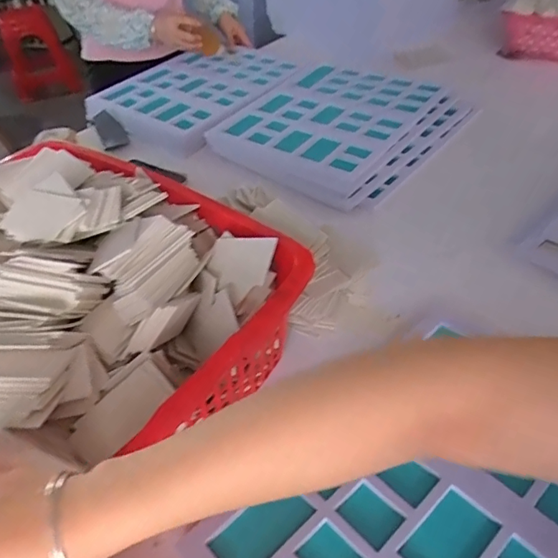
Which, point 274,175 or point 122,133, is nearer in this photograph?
point 274,175

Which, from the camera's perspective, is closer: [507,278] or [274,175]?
[507,278]

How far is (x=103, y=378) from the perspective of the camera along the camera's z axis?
0.474 meters

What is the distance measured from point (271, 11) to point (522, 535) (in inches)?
58.79

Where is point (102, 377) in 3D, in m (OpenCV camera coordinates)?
(-0.168, 0.094, 0.474)

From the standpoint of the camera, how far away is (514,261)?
0.714 m

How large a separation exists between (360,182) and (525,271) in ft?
1.026

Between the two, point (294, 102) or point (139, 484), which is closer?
point (139, 484)

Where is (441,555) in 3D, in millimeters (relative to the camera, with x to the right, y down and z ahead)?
(148, 252, 453)

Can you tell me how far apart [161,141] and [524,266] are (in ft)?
2.502

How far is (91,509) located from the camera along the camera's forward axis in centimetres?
28.3

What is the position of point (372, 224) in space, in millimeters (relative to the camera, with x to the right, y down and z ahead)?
(161, -94, 856)

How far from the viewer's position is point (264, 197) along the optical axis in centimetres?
68.0

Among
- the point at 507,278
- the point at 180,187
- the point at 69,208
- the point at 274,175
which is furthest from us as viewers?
the point at 274,175

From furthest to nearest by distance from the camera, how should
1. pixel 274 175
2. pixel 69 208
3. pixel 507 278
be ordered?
pixel 274 175, pixel 507 278, pixel 69 208

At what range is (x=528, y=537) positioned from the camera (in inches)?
17.80

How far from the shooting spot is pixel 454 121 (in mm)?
995

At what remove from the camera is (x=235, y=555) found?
467mm

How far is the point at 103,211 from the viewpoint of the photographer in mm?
545

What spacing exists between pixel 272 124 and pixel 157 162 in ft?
0.848

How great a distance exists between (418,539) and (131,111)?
98.6 cm

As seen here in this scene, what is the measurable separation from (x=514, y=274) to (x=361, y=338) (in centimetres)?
23.6

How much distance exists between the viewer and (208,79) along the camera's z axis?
121.3cm
